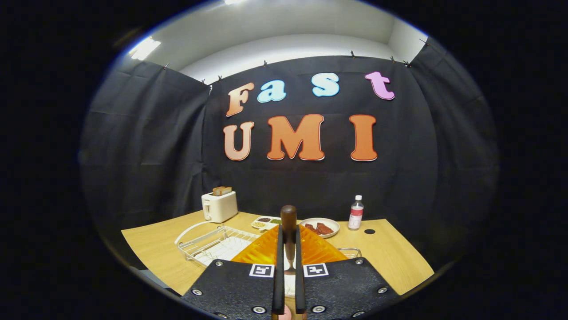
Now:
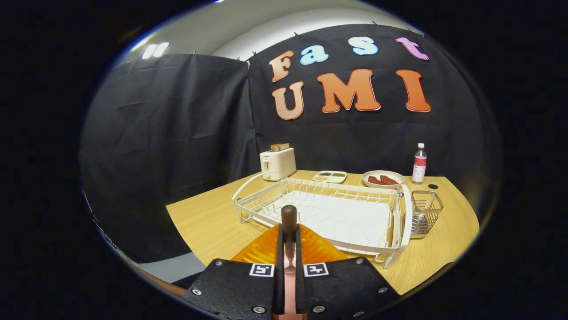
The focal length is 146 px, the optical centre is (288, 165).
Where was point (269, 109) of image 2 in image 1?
[218, 145]
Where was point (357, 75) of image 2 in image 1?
[308, 121]
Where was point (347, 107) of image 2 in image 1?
[291, 156]
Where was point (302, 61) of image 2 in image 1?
[259, 98]
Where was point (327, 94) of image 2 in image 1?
[274, 140]
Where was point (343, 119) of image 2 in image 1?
[286, 166]
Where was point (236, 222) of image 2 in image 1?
[182, 259]
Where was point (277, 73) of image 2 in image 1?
[232, 107]
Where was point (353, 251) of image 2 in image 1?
hidden
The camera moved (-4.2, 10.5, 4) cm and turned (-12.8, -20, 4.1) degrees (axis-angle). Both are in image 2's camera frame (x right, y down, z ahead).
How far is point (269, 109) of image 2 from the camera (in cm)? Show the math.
In image 1: (218, 145)
Lens distortion: too large to triangulate
Depth ≈ 101.6 cm
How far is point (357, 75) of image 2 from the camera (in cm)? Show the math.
In image 1: (308, 121)
Lens distortion: too large to triangulate
Depth ≈ 57.6 cm
